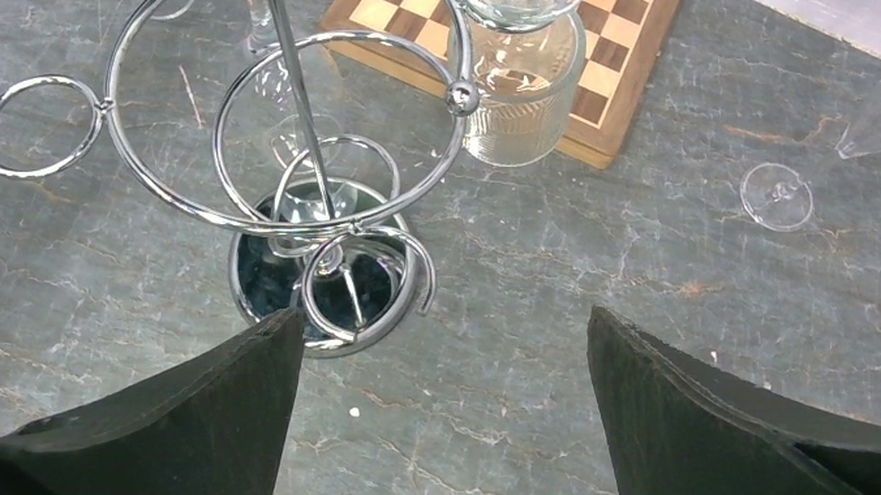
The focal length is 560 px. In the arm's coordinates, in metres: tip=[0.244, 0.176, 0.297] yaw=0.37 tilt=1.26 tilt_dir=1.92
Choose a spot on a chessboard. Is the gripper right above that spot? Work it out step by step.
Chessboard: pixel (387, 1)
Going straight down, the gripper lands at: (418, 417)
Error right in the image ~ -0.036 m
Error up in the image ~ 0.361 m
Image right, in the arm's axes = (cos(yaw), sin(yaw)) = (cos(0.37), sin(0.37)) = (0.932, 0.362)
Image up, in the arm's axes = (-sin(yaw), cos(yaw)) = (-0.362, 0.932)
Move = error right * image right + error up * image up = -0.036 * (0.932, 0.362) + 0.361 * (-0.362, 0.932) = (-0.164, 0.323) m
New position = tip + move = (0.244, 0.176) + (-0.164, 0.323) = (0.080, 0.499) m
Length of the move = sqrt((-0.164)**2 + 0.323**2) = 0.362 m
Lined up (within 0.02 m)? 0.362 >= 0.02, so no
